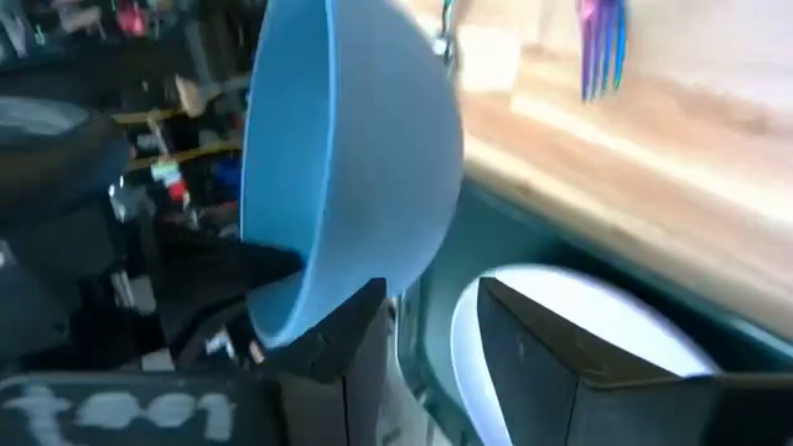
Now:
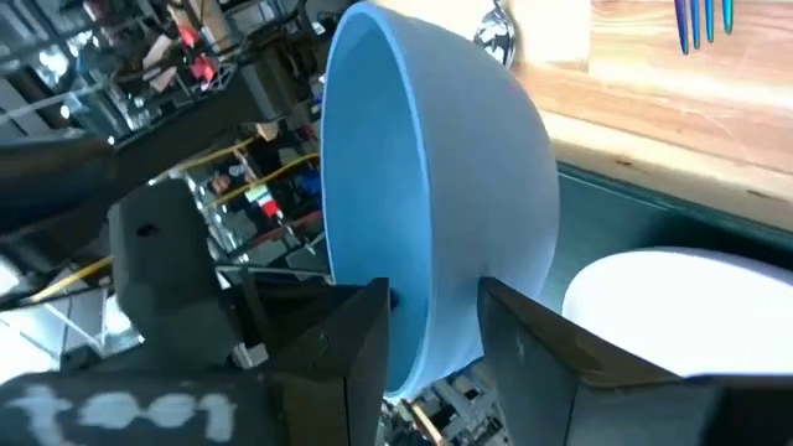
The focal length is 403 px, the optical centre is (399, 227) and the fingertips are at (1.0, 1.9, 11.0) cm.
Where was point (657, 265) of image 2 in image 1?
[540, 278]
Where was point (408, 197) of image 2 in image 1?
[318, 169]
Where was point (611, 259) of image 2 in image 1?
[501, 269]
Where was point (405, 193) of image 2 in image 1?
[316, 166]
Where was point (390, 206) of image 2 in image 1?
[304, 176]
